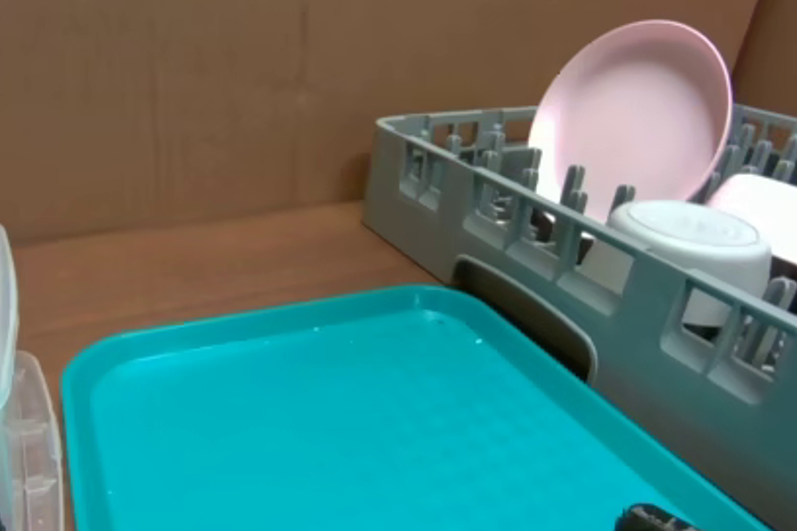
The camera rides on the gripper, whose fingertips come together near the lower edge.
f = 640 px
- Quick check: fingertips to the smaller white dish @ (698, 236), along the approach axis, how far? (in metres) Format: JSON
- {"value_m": 0.318}
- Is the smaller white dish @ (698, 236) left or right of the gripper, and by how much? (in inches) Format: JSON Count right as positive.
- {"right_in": 9.9}
